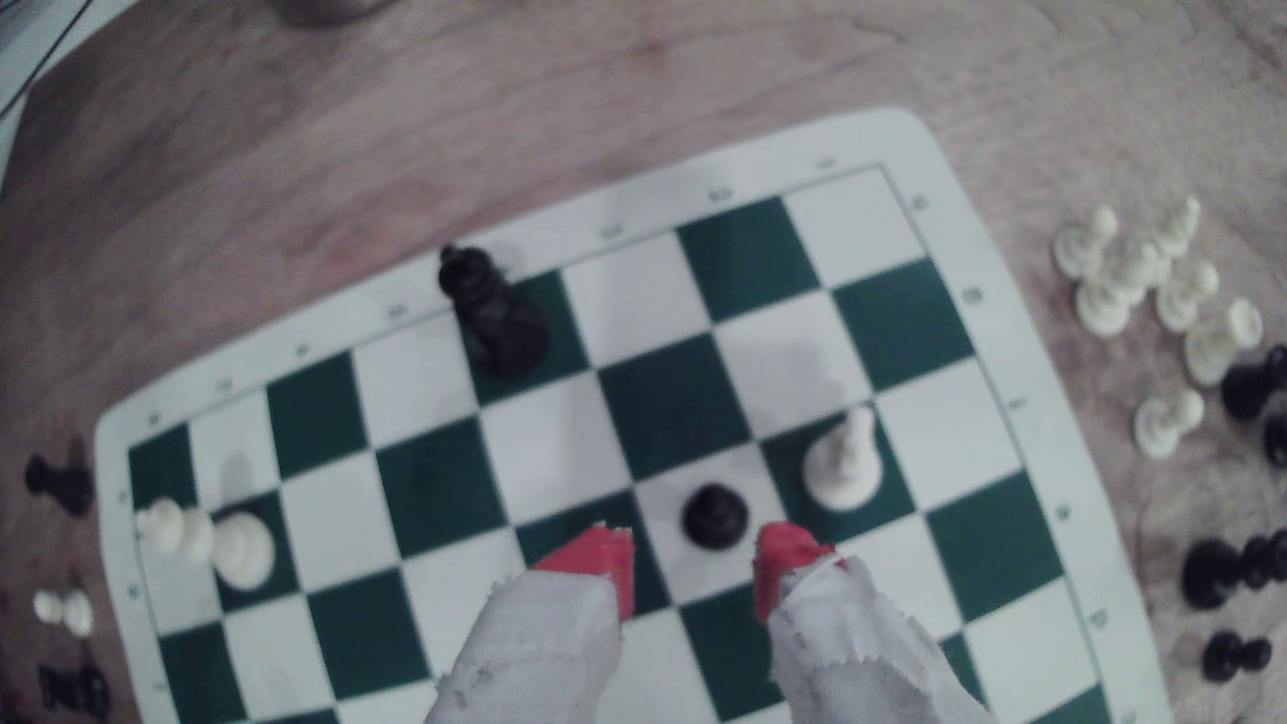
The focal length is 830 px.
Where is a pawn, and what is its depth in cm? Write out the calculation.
Pixel: (714, 513)
Edges: (691, 541), (739, 493)
Size in pixels = √((739 − 691)² + (541 − 493)²) = 68 px
Actual size ≈ 1.9 cm
Distance = focal length × actual size ÷ size in pixels = 830 × 1.9 ÷ 68 = 23.2 cm
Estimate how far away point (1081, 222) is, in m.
0.26
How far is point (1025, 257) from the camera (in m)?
0.26
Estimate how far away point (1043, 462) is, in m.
0.23
